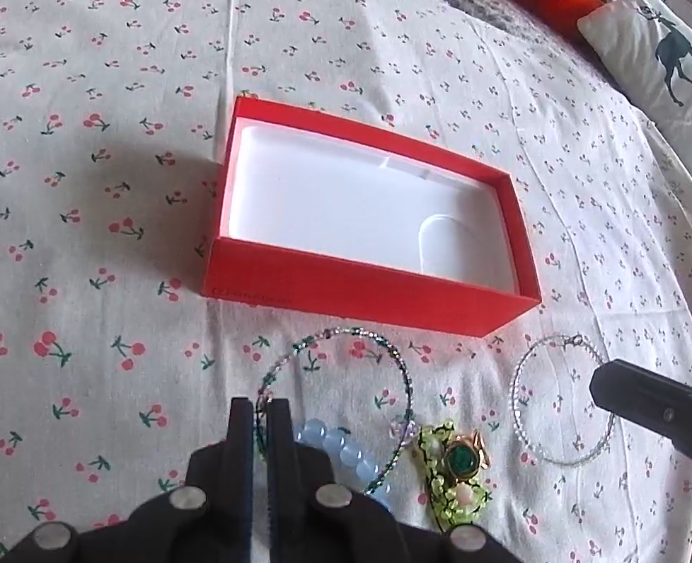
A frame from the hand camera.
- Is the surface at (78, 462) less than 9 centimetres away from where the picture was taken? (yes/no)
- no
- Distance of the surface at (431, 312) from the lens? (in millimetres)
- Roughly 232 millimetres from the viewpoint.
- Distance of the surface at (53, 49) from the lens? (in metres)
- Estimated at 0.243 metres.
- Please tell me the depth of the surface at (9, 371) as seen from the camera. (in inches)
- Roughly 5.8 inches from the viewpoint.
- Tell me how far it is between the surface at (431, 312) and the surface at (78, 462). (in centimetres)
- Roughly 18.7 centimetres in a straight line.
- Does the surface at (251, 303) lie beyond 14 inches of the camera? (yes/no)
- no
